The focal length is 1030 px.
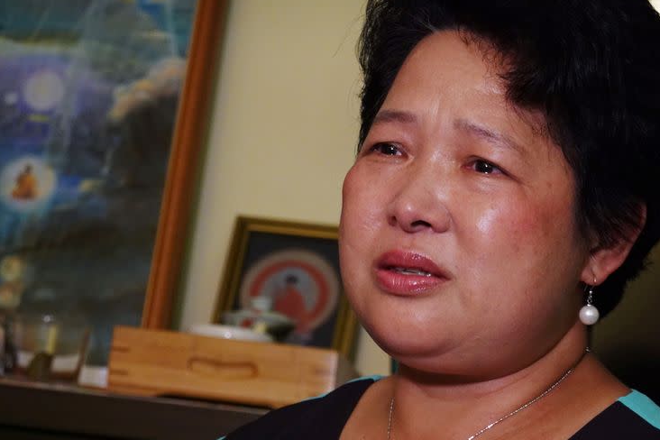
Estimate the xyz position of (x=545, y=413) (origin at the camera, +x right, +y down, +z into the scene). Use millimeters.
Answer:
(235, 211, 1127)

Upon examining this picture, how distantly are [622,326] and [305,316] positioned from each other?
43.4 inches

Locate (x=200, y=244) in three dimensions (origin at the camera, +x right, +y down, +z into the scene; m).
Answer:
(-0.32, 0.06, 2.56)

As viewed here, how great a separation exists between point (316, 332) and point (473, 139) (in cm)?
135

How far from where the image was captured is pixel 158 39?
2.55m

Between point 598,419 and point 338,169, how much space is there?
59.2 inches

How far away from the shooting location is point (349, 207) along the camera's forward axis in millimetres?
1182

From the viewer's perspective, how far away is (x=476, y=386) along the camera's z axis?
116cm

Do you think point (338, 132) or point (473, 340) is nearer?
point (473, 340)

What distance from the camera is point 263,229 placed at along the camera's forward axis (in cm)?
250

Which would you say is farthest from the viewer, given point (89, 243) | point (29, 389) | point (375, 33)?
point (89, 243)

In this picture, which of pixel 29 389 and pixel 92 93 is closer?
pixel 29 389

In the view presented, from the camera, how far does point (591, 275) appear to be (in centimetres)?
116

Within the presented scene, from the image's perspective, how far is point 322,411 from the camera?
4.45ft

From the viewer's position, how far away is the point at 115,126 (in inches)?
100

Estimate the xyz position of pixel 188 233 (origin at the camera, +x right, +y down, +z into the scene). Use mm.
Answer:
(-352, 35, 2568)

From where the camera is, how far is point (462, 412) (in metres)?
1.16

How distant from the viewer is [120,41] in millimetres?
2574

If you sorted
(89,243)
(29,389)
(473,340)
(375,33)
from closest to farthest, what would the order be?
(473,340)
(375,33)
(29,389)
(89,243)

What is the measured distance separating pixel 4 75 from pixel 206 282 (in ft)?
2.44

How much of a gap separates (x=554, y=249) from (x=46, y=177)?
174 cm

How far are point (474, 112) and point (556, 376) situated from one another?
0.31m

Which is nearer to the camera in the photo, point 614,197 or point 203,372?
point 614,197
